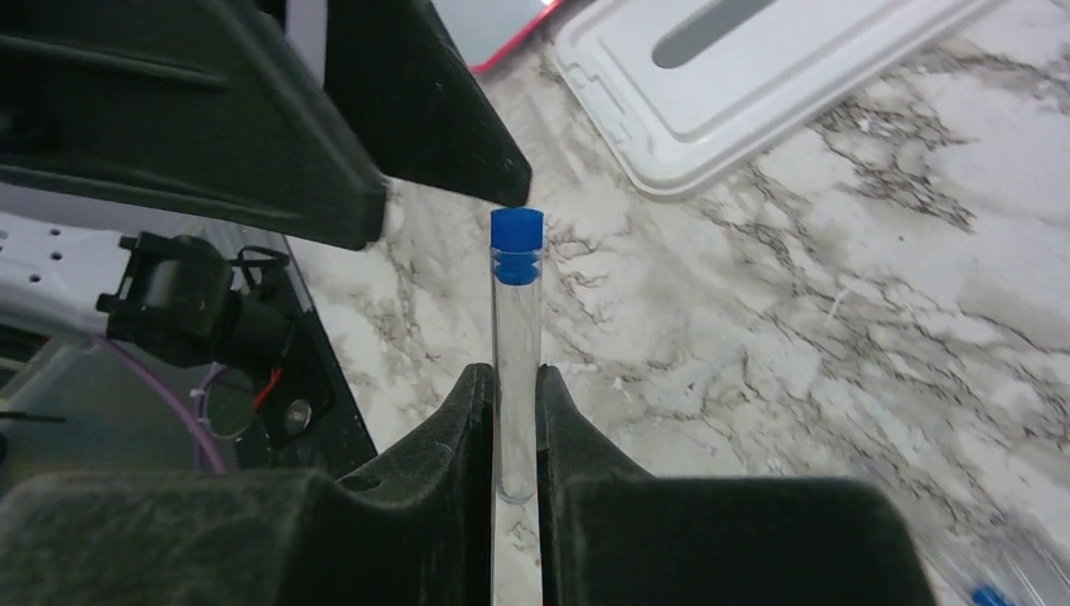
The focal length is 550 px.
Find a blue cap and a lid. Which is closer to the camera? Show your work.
Blue cap: pixel (514, 221), depth ≈ 12.5 cm
Lid: pixel (697, 75), depth ≈ 38.9 cm
Compare the depths: 12.5 < 38.9
Closer to the camera: blue cap
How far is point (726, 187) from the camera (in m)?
0.36
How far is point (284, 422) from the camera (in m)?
0.47
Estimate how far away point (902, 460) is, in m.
0.27
